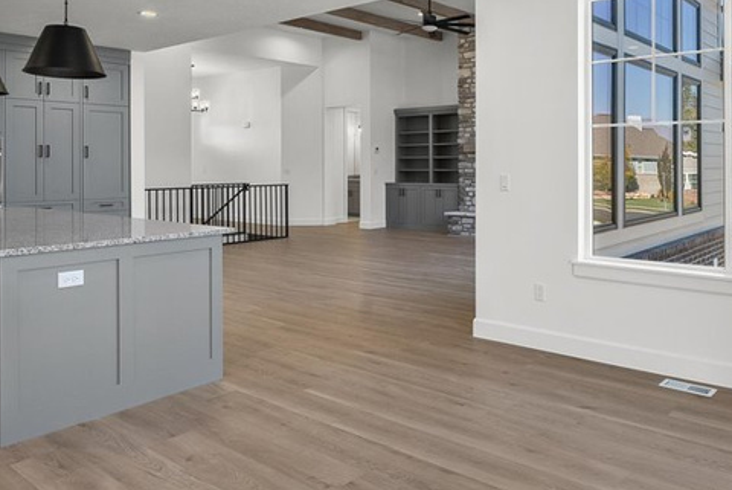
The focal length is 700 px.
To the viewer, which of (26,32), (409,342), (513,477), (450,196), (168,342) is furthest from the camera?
(450,196)

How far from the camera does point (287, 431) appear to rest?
3.35m

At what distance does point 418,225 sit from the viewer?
12.3m

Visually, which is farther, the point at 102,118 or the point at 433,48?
the point at 433,48

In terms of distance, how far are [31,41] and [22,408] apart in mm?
5304

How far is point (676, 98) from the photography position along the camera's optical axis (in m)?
3.95

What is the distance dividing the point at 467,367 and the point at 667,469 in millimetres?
1562

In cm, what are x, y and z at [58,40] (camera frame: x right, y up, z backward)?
(-161, 109, -376)

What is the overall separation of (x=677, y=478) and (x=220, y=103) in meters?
13.0

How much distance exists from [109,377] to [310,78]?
10045 millimetres

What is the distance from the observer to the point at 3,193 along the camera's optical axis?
288 inches

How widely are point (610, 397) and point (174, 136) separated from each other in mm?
9087

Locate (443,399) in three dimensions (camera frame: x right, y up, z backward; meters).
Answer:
(0.41, -0.77, -3.70)

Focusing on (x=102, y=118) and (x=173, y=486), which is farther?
(x=102, y=118)

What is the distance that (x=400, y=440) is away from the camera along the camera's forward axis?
3.19m

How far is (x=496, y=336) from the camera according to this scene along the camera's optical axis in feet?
15.6

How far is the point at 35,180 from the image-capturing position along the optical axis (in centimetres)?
755

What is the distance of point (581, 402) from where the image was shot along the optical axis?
3.57 meters

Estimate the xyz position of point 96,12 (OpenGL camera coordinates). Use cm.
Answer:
(-235, 206, -622)

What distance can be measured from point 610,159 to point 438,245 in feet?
18.9

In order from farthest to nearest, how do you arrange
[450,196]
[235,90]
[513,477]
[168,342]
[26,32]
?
[235,90]
[450,196]
[26,32]
[168,342]
[513,477]

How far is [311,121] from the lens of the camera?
12.9 metres
